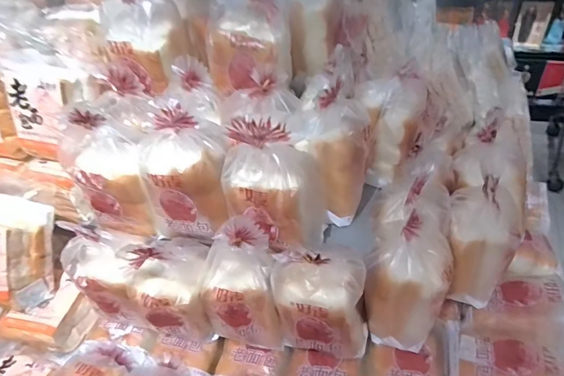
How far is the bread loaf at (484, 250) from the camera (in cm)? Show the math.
Edge pixels: (488, 176), (484, 306)
True span ≈ 23.8 cm
Span in pixels = sqrt((488 - 484)^2 + (306 - 176)^2) = 130 px
Focal length ≈ 390 px
Distance from the camera = focal length * true span / span in pixels = 390 * 23.8 / 130 = 71.4 cm
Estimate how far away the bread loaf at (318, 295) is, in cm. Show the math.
Edge pixels: (335, 245), (335, 357)
True span ≈ 18.0 cm
Span in pixels = 357 - 245 = 112 px
Distance from the camera = focal length * true span / span in pixels = 390 * 18.0 / 112 = 62.7 cm
